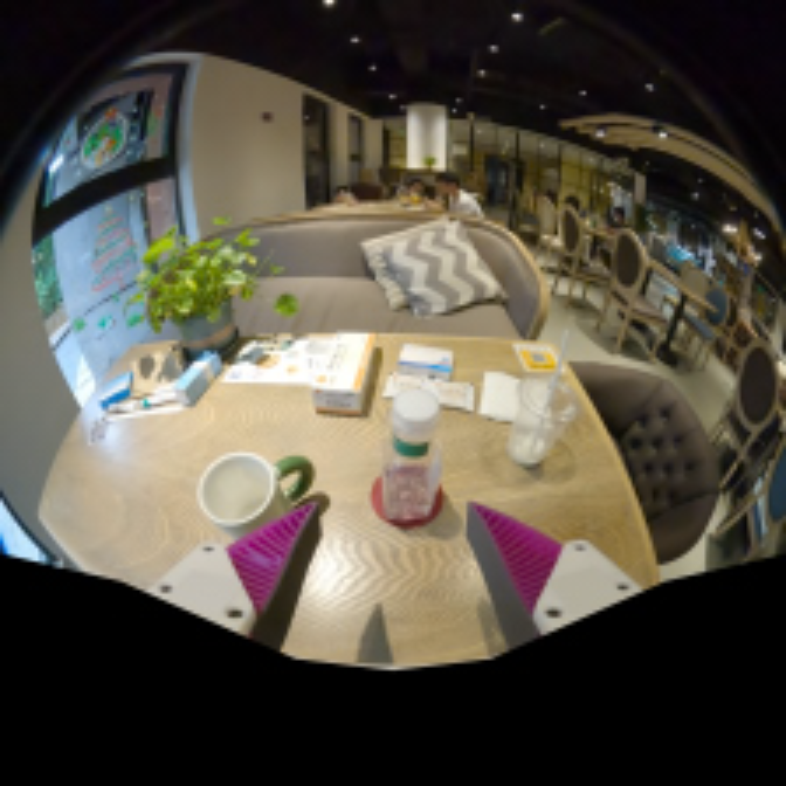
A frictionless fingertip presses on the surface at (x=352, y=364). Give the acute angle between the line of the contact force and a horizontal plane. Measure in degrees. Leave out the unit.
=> 87
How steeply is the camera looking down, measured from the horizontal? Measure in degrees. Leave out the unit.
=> 42
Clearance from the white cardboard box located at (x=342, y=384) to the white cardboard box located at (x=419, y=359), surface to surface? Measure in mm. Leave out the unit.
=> 40
